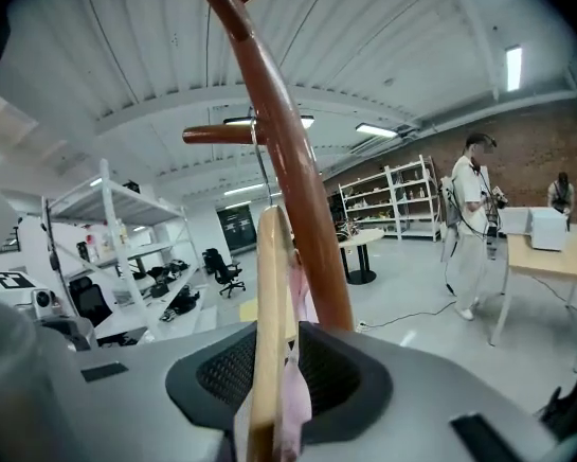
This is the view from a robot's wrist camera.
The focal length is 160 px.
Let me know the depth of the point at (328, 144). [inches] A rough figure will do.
about 151 inches

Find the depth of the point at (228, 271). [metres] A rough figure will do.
about 3.28 metres

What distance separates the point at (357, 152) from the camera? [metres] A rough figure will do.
about 4.17 metres

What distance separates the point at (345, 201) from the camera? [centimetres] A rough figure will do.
about 539 centimetres

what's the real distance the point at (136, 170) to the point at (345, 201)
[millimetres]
about 5611 millimetres

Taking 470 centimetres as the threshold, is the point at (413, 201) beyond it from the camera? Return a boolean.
false

